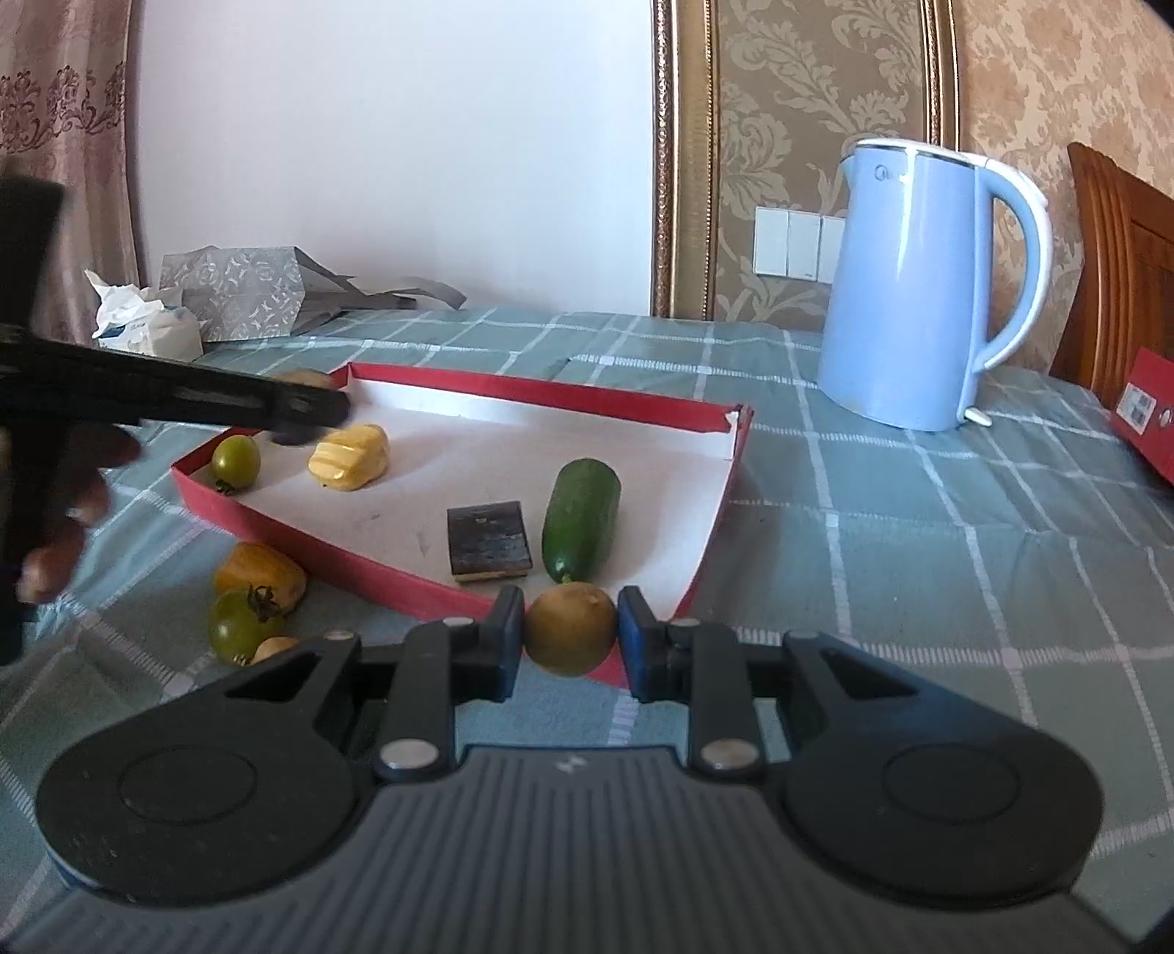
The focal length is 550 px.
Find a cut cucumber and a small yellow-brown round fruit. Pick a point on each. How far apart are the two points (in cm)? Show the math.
Cut cucumber: pixel (585, 501), depth ≈ 25.0 cm
Small yellow-brown round fruit: pixel (572, 617), depth ≈ 12.3 cm
Offset in the image plane ≈ 2.0 cm
Depth offset = 25.0 - 12.3 = 12.7 cm
Straight-line distance = √(offset in the image plane² + depth offset²) = √(2.0² + 12.7²) = 12.9 cm
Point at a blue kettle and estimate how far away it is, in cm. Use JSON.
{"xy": [907, 349], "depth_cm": 36.5}
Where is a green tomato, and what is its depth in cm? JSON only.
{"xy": [234, 459], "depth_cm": 30.2}
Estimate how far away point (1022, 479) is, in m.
0.31
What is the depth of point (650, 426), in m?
0.34
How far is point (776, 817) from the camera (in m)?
0.05
